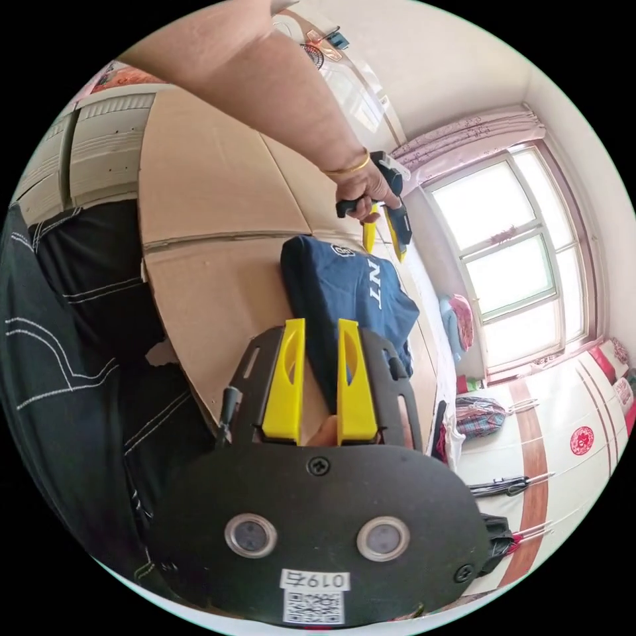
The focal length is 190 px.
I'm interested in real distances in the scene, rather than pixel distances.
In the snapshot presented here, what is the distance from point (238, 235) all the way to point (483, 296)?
381.8 cm

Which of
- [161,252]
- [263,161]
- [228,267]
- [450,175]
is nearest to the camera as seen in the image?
[161,252]

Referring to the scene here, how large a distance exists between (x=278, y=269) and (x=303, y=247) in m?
0.059

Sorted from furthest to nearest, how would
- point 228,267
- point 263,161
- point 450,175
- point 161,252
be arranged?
point 450,175, point 263,161, point 228,267, point 161,252

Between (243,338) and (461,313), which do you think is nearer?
(243,338)

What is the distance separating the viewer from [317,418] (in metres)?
0.285

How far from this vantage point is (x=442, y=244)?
2532 mm

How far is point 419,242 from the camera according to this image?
2.694 meters

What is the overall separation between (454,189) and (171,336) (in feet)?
13.208

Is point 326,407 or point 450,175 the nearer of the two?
point 326,407

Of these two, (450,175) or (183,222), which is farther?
(450,175)

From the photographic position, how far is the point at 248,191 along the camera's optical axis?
1.005ft

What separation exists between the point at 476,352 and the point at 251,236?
3.773 meters

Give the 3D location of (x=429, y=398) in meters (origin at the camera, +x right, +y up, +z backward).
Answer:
(0.548, -0.388, -0.790)

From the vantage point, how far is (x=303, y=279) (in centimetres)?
31.1

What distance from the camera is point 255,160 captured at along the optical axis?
345 mm

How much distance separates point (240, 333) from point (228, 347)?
0.086 ft

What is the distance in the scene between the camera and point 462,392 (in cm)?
246.7

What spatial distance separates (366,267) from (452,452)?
3.535 ft

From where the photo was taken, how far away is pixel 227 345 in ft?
0.725

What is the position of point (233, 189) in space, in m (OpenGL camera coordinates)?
(-0.165, 0.250, -0.279)

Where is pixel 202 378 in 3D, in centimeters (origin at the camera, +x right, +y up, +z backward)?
(-13.7, -6.7, -18.5)

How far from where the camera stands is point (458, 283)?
8.427 ft
